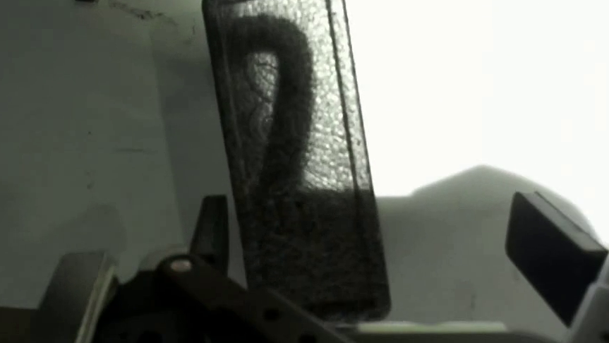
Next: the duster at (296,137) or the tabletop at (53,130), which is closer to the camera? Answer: Closer: the duster
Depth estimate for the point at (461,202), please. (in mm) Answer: 208 millimetres or so.
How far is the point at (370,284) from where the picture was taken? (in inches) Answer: It's about 7.2 inches away.
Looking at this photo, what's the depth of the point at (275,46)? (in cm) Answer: The camera is 17.5 centimetres from the point at (275,46).
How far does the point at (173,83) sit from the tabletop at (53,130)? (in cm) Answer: roughly 5.9 centimetres
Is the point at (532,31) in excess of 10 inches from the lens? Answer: no
